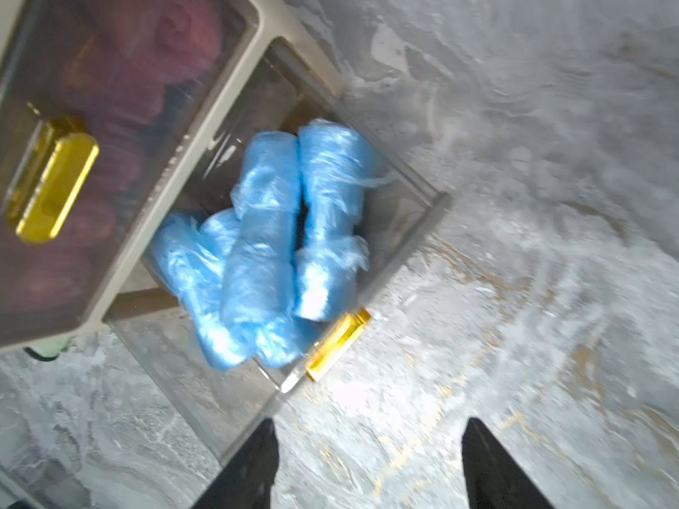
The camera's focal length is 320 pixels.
hmm, the pulled-out bottom drawer at pixel 428,226... left of my hand or right? right
How far in front of the end effector tip, along its axis, is the pulled-out bottom drawer at pixel 428,226 (centimetres)? Digits only. 12.8
How big a vertical shift, in the gripper's own frame, aims the gripper at the pulled-out bottom drawer at pixel 428,226 (centimetres)? Digits only. Positive means down. -1.4
